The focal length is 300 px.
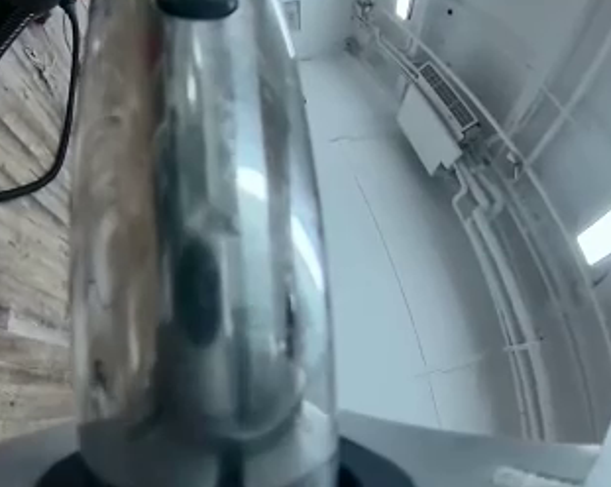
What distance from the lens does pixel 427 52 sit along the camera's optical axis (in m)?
2.77

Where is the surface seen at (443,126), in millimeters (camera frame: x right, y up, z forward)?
(1324, 1067, 2774)

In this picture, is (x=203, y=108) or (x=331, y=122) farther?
(x=331, y=122)

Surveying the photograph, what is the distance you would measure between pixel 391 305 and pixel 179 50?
2783 millimetres

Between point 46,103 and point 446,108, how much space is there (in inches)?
121.52

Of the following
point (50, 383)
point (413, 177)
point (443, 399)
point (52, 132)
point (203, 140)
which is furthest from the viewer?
point (413, 177)

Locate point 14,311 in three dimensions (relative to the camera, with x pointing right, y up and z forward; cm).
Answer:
(-96.9, -24.1, 68.6)

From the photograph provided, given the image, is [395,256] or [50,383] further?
[395,256]

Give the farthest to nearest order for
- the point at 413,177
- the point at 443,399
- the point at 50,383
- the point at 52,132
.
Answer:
the point at 413,177 > the point at 443,399 > the point at 52,132 > the point at 50,383

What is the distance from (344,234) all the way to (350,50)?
3.18 metres

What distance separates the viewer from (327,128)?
11.663 feet

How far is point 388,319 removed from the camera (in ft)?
8.55

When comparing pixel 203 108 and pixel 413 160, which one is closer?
pixel 203 108

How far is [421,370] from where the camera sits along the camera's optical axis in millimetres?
2444

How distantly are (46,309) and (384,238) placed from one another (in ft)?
8.97

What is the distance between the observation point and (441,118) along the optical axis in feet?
9.23

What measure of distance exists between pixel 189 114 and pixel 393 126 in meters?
4.00

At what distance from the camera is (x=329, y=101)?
3796mm

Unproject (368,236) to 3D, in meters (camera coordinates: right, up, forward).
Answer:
(0.597, 0.065, 2.944)

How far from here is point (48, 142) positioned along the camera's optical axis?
1.03 metres

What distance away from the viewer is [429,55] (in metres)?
2.86

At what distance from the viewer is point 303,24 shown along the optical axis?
3715 millimetres

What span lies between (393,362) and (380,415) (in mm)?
436
